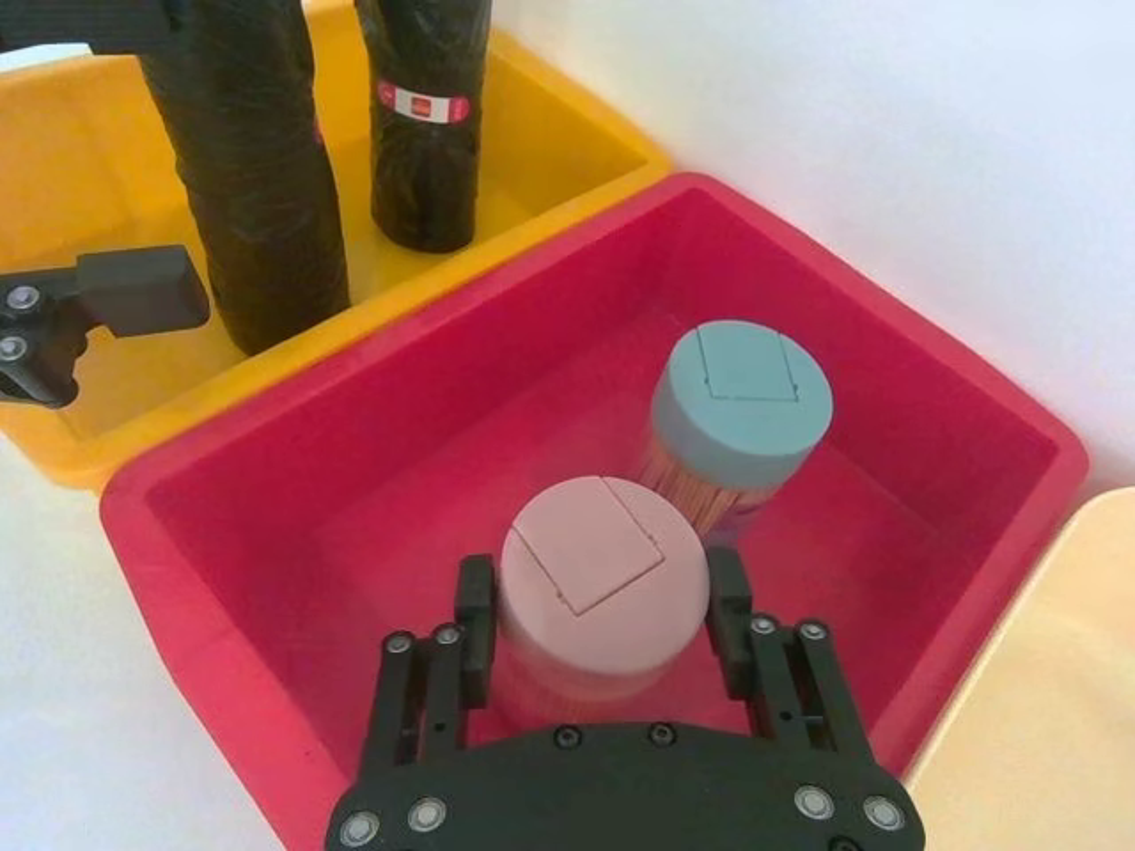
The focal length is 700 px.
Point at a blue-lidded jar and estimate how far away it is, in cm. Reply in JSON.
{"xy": [736, 419], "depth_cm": 18.9}
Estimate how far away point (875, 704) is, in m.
0.17
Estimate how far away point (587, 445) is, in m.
0.27
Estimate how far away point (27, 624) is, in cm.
21.1
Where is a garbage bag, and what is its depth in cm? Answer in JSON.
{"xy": [249, 178], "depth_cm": 20.4}
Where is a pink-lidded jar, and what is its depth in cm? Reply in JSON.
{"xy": [594, 584], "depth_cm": 14.4}
